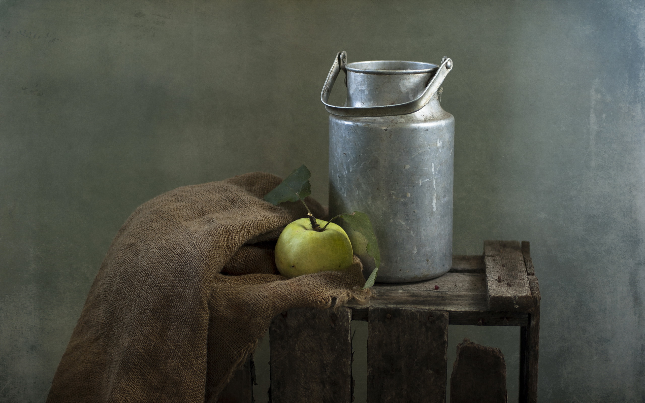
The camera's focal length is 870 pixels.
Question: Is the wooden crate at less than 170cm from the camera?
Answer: yes

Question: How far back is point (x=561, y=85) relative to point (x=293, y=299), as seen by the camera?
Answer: roughly 32.0cm

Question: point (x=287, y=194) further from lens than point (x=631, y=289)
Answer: no

